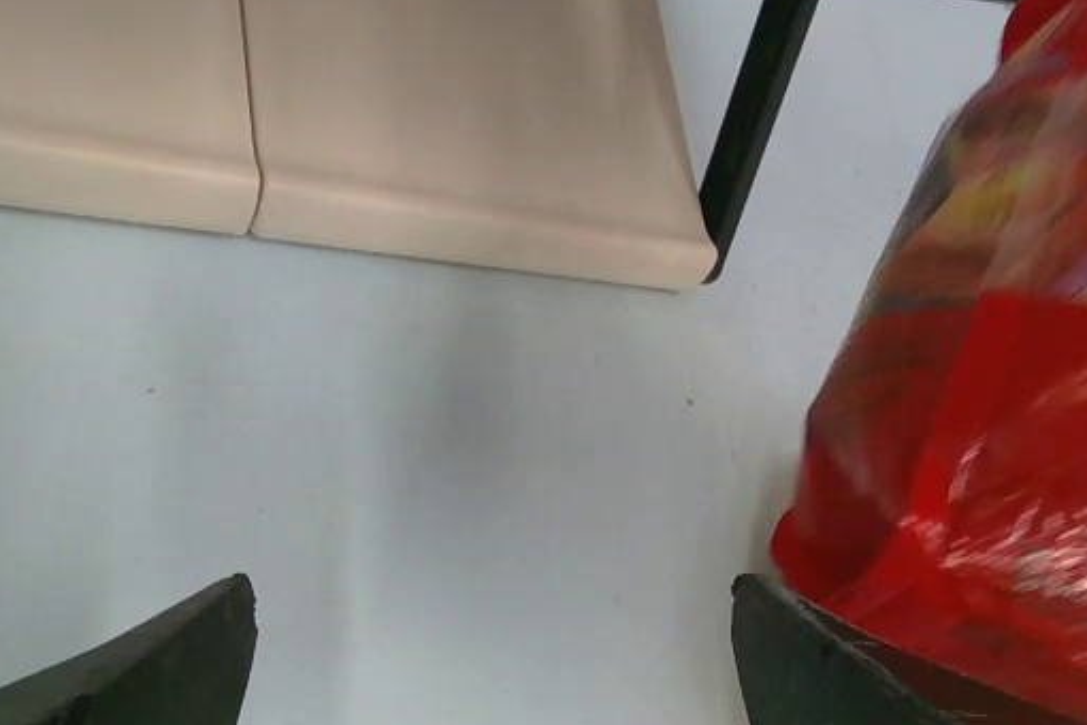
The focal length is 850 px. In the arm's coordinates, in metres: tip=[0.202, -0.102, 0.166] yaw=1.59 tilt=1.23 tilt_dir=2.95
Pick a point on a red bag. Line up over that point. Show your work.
Red bag: at (983, 514)
Where the gripper would land: (228, 661)
Gap right in the image ≈ 0.071 m
Gap up in the image ≈ 0.010 m
Image right, in the arm's axes = (cos(yaw), sin(yaw)) = (cos(1.59), sin(1.59)) = (-0.019, 1.000)
Image up, in the arm's axes = (-sin(yaw), cos(yaw)) = (-1.000, -0.019)
Move = gap right · image right + gap up · image up = 0.071 · (-0.019, 1.000) + 0.010 · (-1.000, -0.019) = (-0.011, 0.071) m
Goal = tip + move = (0.202, -0.102) + (-0.011, 0.071) = (0.191, -0.031) m
Distance to move = √((-0.011)² + 0.071²) = 0.072 m
Lined up before moving (within 0.02 m)? 0.072 ≥ 0.02, so no
